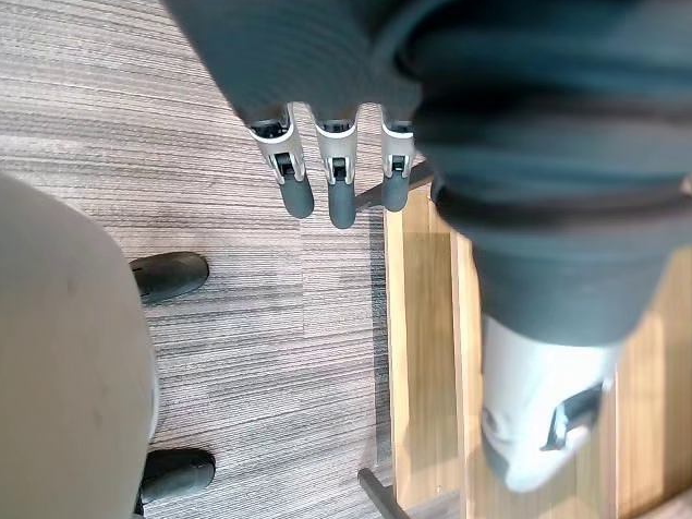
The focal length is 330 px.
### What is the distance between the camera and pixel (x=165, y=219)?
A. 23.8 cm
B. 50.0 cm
B.

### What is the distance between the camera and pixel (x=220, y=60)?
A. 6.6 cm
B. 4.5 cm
A.

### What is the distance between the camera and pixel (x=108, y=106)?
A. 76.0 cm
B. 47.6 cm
B.

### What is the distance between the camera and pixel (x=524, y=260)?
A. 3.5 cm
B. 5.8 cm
B.

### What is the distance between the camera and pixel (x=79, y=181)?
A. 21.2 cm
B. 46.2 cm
B.

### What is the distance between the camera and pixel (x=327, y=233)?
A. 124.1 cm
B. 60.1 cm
B.

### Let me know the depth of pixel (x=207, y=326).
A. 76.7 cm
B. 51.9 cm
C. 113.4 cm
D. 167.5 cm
B.

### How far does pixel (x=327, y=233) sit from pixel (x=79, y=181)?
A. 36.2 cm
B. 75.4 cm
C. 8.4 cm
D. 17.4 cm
A.

